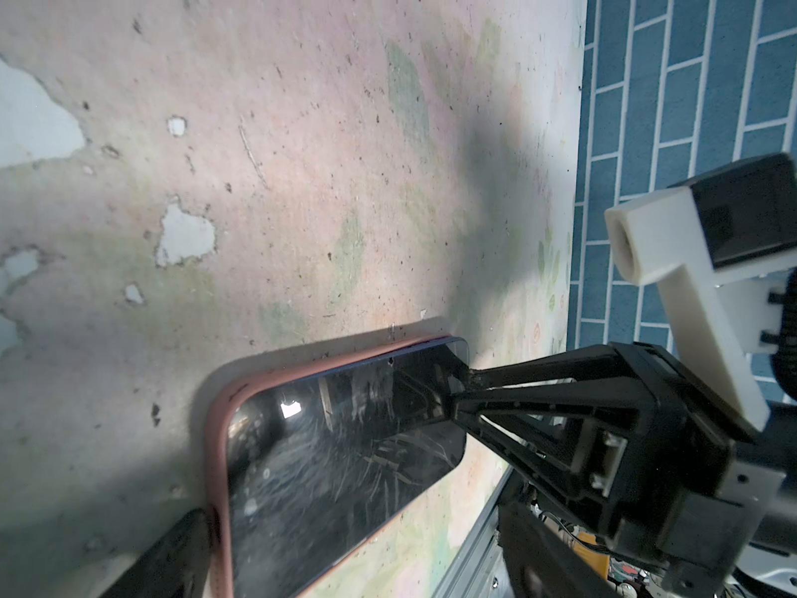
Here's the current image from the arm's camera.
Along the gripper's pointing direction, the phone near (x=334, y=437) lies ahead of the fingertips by 0.033m.
